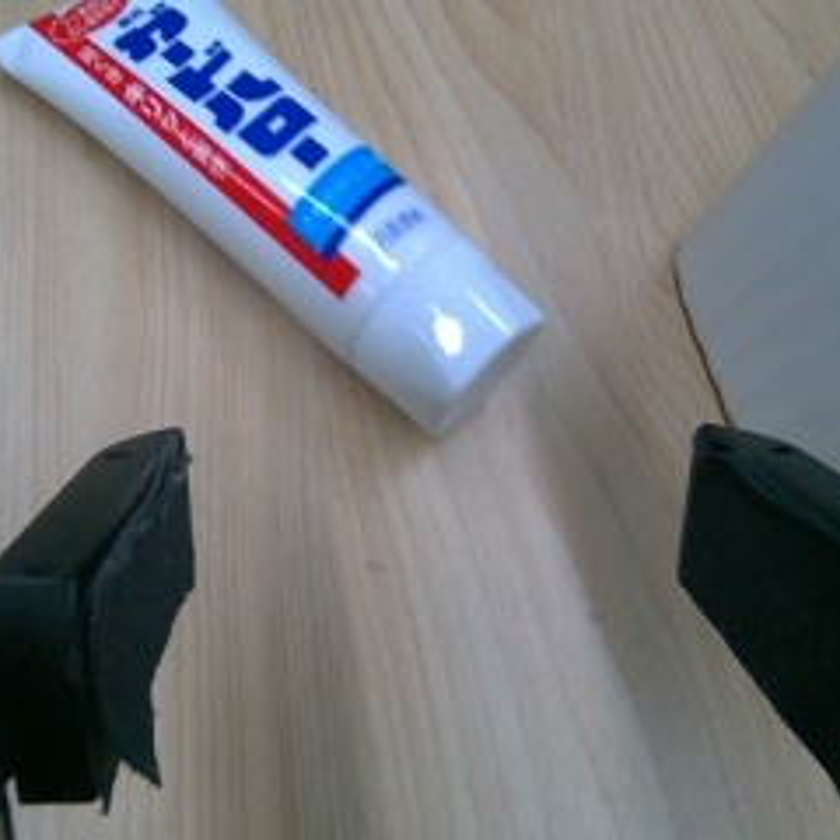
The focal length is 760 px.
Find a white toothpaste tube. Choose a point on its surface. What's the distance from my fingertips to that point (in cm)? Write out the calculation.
Where the fingertips would meet: pixel (433, 463), depth ≈ 11.2 cm
White toothpaste tube: pixel (155, 71), depth ≈ 18.2 cm
Forward = object depth − fingertip depth = 18.2 − 11.2 = 7.0 cm
Right of the fingertips ≈ -6.1 cm
Down from the fingertips ≈ -9.0 cm
Distance = √(forward² + right² + down²) = √(7.0² + (-6.1)² + (-9.0)²) = 12.9 cm
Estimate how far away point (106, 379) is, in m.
0.179
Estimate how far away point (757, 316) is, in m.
0.181
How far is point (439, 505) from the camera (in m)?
0.182
